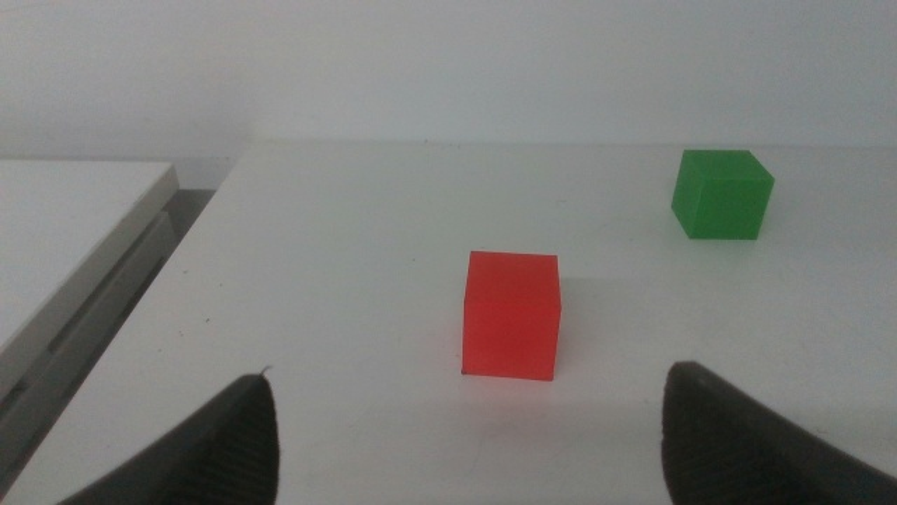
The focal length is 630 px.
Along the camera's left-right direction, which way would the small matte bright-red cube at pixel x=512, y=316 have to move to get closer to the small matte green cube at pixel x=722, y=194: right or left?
right
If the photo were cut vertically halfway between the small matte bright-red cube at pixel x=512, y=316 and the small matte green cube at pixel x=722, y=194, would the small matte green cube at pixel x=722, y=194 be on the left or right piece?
right
